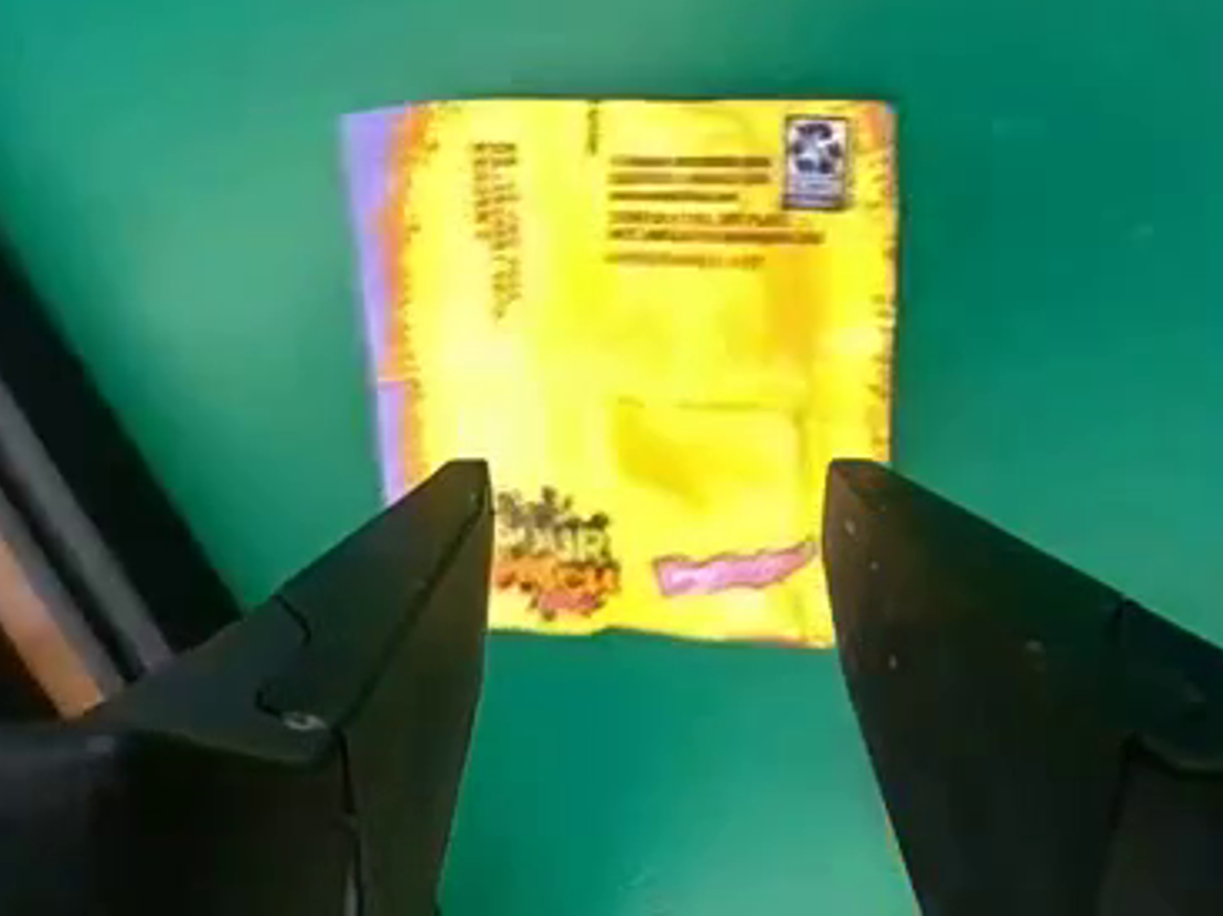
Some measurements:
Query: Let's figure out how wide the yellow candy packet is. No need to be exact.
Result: About 75 millimetres.
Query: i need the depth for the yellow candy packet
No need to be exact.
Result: About 152 millimetres.
